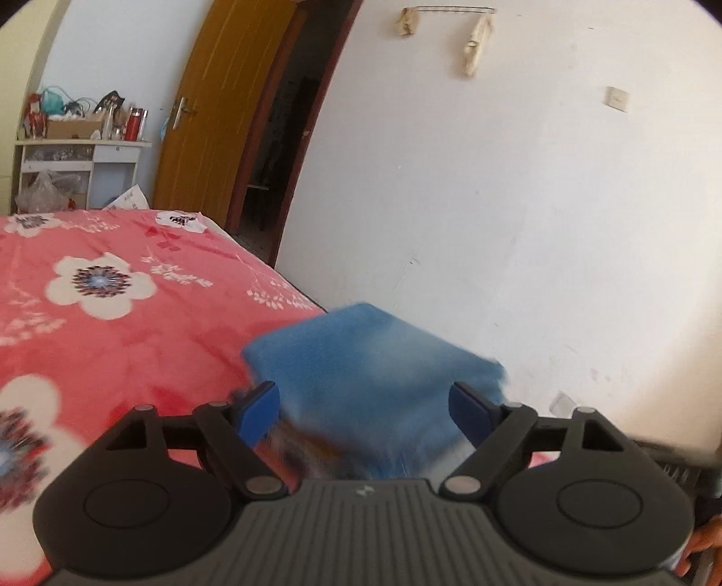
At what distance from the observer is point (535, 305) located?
1.063 meters

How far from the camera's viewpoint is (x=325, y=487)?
6.0cm

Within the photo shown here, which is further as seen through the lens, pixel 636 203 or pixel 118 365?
pixel 636 203

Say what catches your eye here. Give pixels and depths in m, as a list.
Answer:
- open brown door [216, 112]: 1.737 m
- folded blue cloth [374, 360]: 0.275 m
- white wall [496, 203]: 1.110 m
- red flowered bedspread [135, 315]: 0.436 m

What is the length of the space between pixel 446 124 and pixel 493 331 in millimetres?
841

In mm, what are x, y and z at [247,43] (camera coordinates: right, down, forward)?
(-762, -1743, 1597)

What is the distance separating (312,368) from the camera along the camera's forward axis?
261 mm

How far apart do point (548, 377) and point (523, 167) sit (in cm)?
74.7

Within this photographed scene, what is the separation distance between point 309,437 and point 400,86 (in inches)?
61.02

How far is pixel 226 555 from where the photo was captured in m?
0.040

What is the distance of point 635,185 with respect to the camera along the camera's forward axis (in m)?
0.772

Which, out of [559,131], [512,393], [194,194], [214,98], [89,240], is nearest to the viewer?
[89,240]

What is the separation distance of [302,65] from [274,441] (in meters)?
2.840

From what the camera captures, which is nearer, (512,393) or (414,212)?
(512,393)

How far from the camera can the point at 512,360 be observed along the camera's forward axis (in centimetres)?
113.6

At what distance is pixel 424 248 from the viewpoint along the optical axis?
133.0 cm

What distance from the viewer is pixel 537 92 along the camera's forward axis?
0.920 meters

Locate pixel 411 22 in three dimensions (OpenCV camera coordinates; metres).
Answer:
(0.223, -1.353, 1.145)
